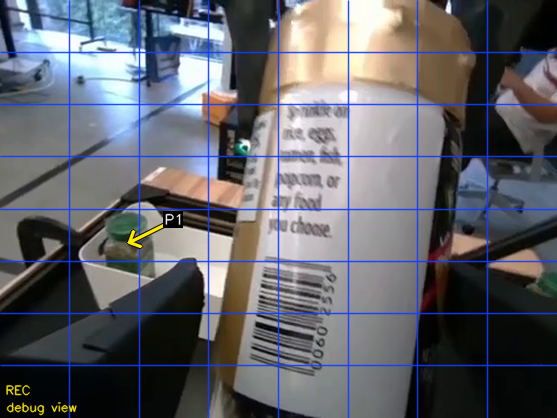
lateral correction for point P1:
left: 18.5 cm
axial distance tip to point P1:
28.3 cm
